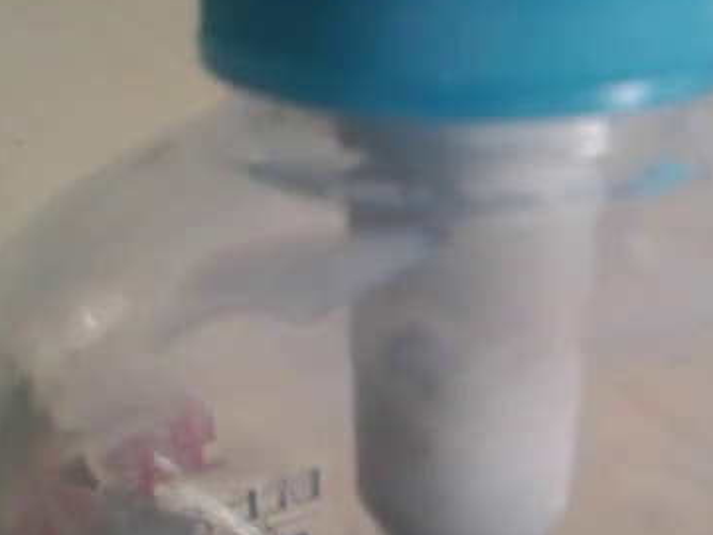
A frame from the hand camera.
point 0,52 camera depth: 16.3 inches
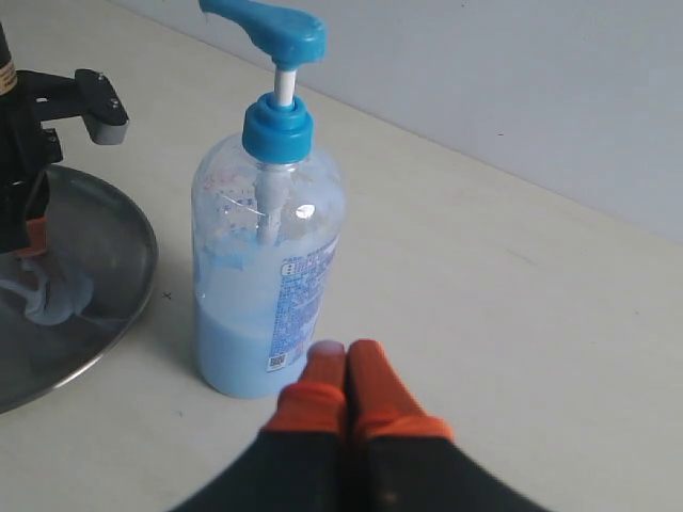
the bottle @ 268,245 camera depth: 10.6 inches
